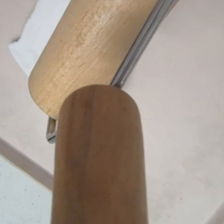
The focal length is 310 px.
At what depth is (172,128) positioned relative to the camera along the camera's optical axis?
0.888 feet

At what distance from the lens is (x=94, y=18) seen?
140 millimetres

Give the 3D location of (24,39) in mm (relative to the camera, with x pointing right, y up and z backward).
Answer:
(-77, 60, -258)

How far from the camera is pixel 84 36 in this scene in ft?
0.475

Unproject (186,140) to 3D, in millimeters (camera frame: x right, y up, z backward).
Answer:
(59, -20, -273)

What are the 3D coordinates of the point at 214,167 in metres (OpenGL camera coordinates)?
(0.082, -0.041, -0.277)

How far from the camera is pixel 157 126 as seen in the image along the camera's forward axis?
272 mm

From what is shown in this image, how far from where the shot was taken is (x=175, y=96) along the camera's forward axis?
0.857 feet

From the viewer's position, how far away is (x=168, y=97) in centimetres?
26.2

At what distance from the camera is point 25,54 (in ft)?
0.864

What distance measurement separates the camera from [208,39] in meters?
0.242

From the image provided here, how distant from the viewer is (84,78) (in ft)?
0.501
